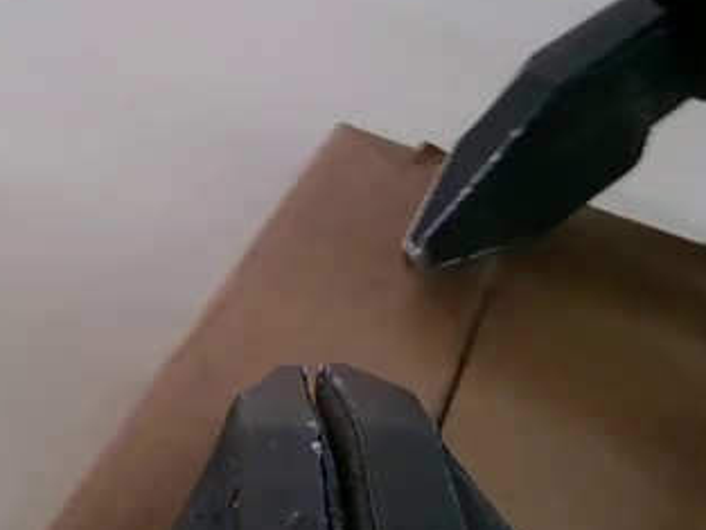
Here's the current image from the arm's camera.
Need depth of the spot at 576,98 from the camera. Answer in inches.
5.9
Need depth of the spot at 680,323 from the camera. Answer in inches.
5.7
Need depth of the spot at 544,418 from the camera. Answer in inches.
4.9
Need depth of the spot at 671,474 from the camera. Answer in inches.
4.8
